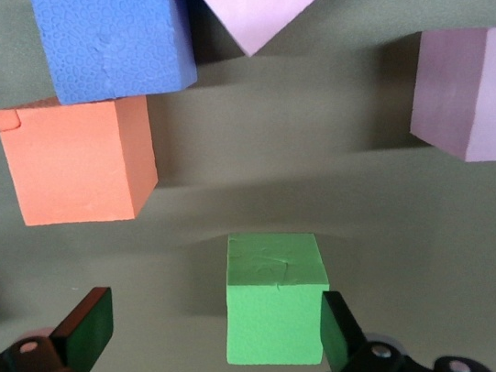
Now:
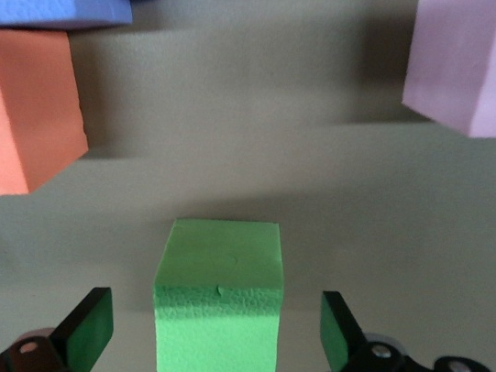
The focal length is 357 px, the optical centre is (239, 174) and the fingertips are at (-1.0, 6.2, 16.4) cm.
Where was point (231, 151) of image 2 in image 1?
[274, 176]
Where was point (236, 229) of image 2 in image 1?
[280, 239]
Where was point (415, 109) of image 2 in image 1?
[421, 137]
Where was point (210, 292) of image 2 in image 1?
[272, 290]
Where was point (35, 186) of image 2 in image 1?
[136, 212]
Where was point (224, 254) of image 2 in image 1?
[276, 259]
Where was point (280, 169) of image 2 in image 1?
[314, 188]
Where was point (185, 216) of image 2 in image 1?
[236, 231]
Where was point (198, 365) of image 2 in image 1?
[260, 351]
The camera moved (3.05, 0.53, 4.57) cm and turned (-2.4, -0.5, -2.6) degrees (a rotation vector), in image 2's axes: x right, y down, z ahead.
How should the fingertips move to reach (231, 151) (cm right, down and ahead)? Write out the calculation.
Same point in image 1: (274, 176)
Lens distortion: small
With the camera's turn undone = (274, 176) rotated by (2.4, 0.5, 2.6) degrees = (277, 163)
Disparity in x = 277 - 231 = 46 px
Pixels from centre = 277 - 239 = 38 px
Depth = (focal length * move right - pixels from centre * move ahead) / disparity = (357 * 3.05 - 38 * 4.57) / 46 = (1088.85 - 173.66) / 46 = 915.19 / 46 = 19.9 cm
Right of the camera = (x - centre x) * depth / focal length = (231 - 239) * 19.9 / 357 = -0.4 cm
Down from the camera = (y - centre y) * depth / focal length = (151 - 174) * 19.9 / 357 = -1.3 cm
Offset = (right, down, depth) - fingertips = (-0.4, -1.3, 19.9) - (-1.0, 6.2, 16.4) = (0.6, -7.5, 3.5) cm
Between the fingers? no
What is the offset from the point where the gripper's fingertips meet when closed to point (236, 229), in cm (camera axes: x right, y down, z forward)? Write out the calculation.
Same point in image 1: (280, 239)
Lens distortion: small
With the camera's turn undone = (280, 239) rotated by (2.4, 0.5, 2.6) degrees = (280, 226)
Disparity in x = 280 - 236 = 44 px
Pixels from centre = 280 - 239 = 41 px
Depth = (focal length * move right - pixels from centre * move ahead) / disparity = (357 * 3.05 - 41 * 4.57) / 44 = (1088.85 - 187.37) / 44 = 901.48 / 44 = 20.5 cm
Right of the camera = (x - centre x) * depth / focal length = (236 - 239) * 20.5 / 357 = -0.2 cm
Down from the camera = (y - centre y) * depth / focal length = (229 - 174) * 20.5 / 357 = 3.2 cm
Offset = (right, down, depth) - fingertips = (-0.2, 3.2, 20.5) - (-1.0, 6.2, 16.4) = (0.8, -3.0, 4.1) cm
Between the fingers? no
